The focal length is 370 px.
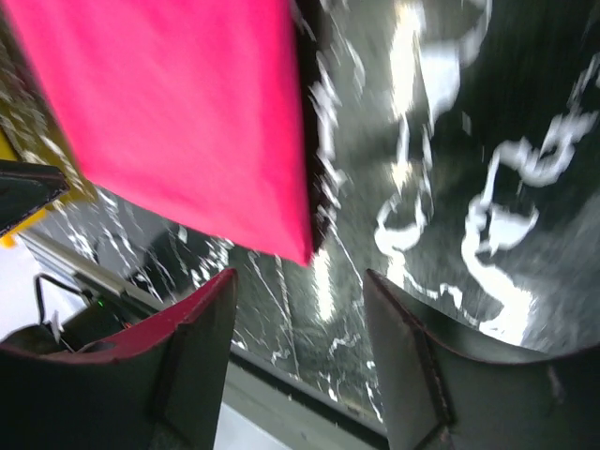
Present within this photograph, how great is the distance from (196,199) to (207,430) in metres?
0.146

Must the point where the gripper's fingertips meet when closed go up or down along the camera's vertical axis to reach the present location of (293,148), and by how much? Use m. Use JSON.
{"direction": "up", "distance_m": 0.054}

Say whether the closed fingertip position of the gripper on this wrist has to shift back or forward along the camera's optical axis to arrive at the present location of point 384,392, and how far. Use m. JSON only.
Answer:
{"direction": "back", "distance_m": 0.035}

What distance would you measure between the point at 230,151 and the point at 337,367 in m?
0.175

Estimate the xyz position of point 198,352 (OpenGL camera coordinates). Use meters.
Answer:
(-0.027, -0.032, -0.094)

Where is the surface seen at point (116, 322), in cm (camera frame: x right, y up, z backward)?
(-26.0, -13.1, -50.7)

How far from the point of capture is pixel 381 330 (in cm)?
11.8

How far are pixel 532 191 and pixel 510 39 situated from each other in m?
0.050

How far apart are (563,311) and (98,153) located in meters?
0.291

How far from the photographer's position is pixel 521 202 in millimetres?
130

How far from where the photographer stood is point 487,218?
140mm

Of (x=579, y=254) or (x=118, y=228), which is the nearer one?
(x=579, y=254)

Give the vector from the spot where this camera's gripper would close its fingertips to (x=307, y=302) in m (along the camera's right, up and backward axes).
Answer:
(0.004, -0.029, -0.094)

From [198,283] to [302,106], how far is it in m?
0.217

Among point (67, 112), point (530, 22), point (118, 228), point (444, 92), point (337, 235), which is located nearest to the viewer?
point (530, 22)

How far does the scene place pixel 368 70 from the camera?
13.6cm

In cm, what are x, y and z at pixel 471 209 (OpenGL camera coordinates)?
(6.5, 0.8, -14.2)

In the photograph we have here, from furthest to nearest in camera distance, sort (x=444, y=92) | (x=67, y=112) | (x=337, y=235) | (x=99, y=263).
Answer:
(x=99, y=263), (x=67, y=112), (x=337, y=235), (x=444, y=92)

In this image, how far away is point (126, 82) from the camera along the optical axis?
200 mm

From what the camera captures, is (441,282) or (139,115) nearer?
(441,282)

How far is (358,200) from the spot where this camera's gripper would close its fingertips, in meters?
0.048

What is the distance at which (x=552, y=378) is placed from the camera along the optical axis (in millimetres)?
42

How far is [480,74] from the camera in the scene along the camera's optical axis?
116 mm

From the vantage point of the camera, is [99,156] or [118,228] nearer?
[99,156]

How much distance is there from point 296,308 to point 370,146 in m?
0.140

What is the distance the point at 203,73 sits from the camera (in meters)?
0.162

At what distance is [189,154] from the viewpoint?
200 mm
